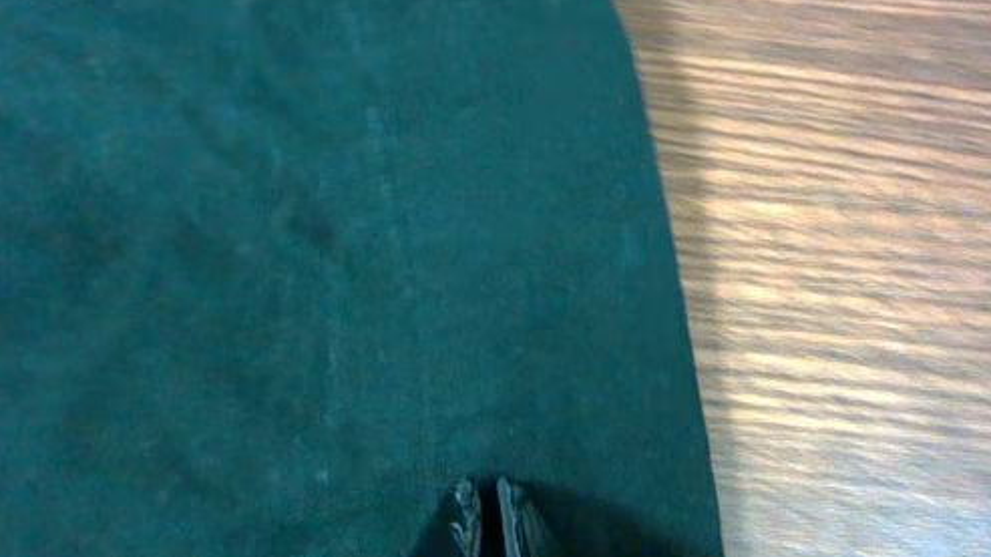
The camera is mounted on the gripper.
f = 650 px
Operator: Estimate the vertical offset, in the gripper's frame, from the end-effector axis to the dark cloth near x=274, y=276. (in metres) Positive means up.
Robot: 0.02
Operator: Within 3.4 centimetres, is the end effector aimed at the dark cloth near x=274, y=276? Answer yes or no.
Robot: No.
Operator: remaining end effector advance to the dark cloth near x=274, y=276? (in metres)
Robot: 0.03
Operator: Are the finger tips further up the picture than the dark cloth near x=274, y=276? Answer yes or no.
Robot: No.
